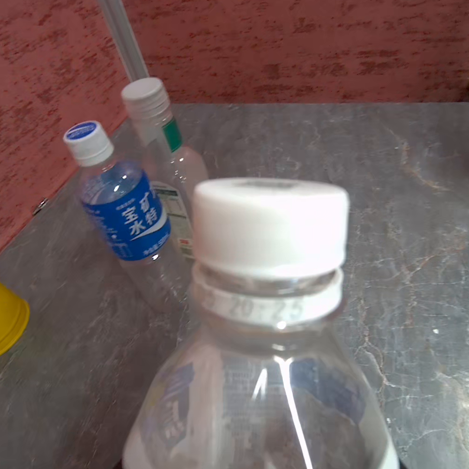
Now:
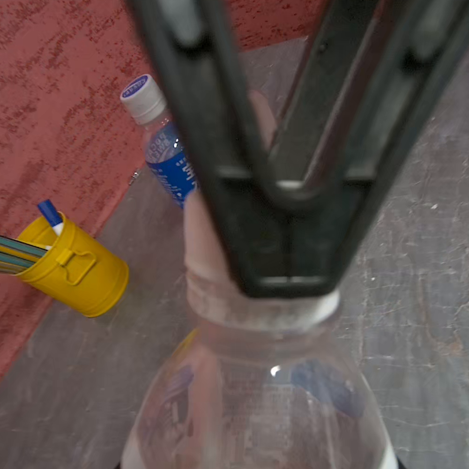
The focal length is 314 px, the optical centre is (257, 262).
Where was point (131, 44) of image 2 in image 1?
[52, 73]
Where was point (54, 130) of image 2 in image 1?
out of view
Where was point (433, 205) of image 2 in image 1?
hidden
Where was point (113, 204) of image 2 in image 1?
[11, 233]
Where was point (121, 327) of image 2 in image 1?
[16, 377]
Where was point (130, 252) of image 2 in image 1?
[33, 290]
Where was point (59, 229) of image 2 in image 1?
out of view
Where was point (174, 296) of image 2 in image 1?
[88, 340]
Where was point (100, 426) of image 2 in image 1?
out of view
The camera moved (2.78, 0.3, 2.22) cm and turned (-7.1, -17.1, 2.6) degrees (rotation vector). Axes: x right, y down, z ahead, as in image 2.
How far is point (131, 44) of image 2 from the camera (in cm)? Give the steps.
Same point in image 1: (52, 73)
Lens distortion: small, but non-square pixels can throw off triangulation
Depth ≈ 61.1 cm
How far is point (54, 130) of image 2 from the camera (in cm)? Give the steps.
Same point in image 1: out of view, so can't triangulate
Depth ≈ 51.8 cm
